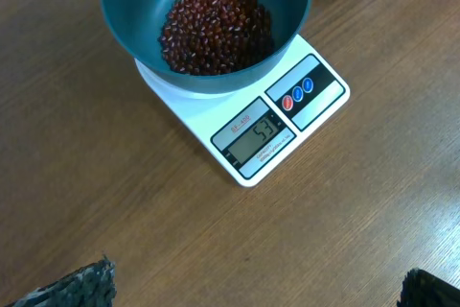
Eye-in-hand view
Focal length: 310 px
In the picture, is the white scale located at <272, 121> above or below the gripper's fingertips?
Above

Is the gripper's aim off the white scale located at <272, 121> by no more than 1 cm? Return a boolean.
False

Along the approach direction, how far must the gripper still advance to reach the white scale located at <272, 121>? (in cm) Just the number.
23.5

